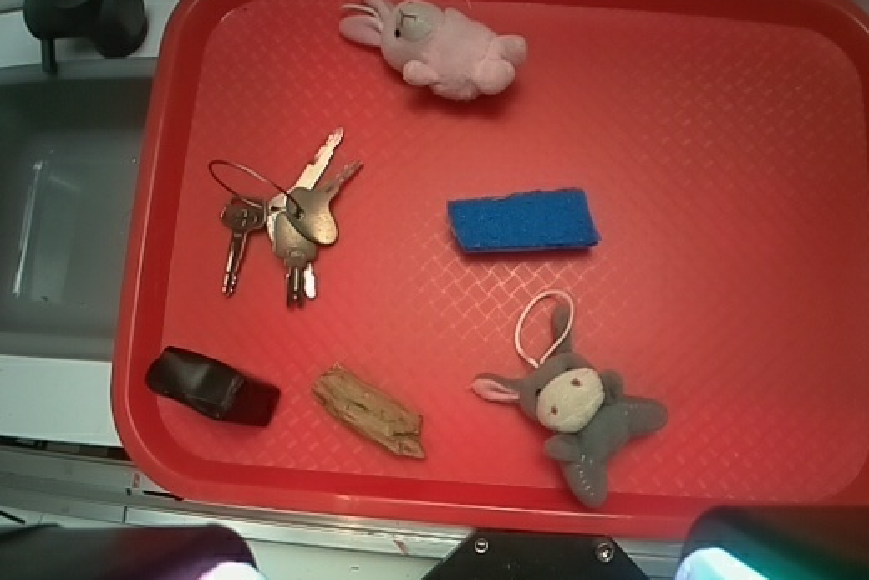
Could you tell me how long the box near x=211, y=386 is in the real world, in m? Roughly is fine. 0.06 meters.
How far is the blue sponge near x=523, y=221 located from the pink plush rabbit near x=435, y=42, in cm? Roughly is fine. 10 centimeters.
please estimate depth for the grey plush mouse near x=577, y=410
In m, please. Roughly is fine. 0.24 meters.
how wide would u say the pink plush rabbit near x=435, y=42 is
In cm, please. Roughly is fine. 4 centimeters.
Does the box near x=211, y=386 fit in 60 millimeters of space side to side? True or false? True.
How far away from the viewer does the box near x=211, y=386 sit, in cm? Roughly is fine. 24 centimeters.
